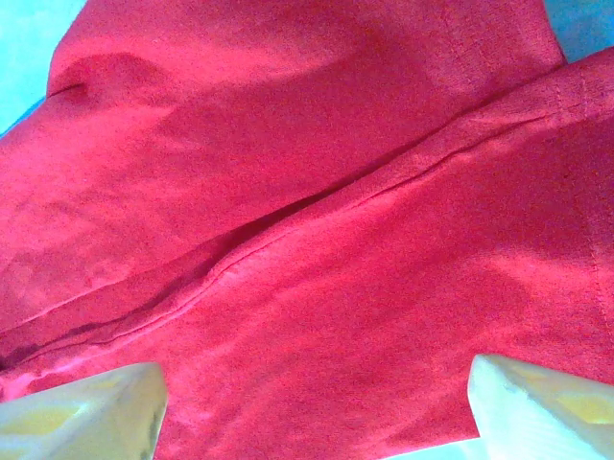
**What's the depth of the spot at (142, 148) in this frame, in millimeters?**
Approximately 177 mm

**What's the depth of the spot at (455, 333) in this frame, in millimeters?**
Approximately 145 mm

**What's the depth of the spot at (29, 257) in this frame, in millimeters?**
Approximately 233 mm

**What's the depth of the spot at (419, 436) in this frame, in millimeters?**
Approximately 161 mm

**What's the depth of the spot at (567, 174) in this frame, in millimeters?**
Approximately 118 mm

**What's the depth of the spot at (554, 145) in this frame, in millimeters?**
Approximately 118 mm

